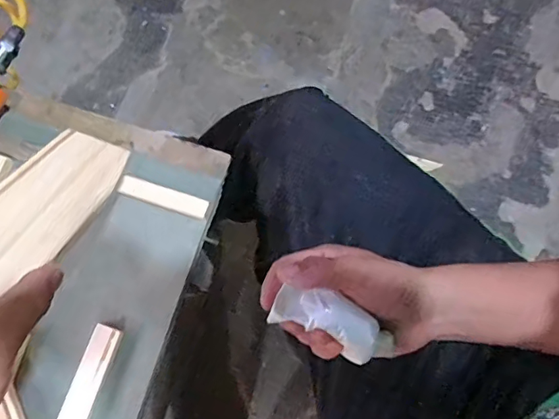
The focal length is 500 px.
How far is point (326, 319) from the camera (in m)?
0.359
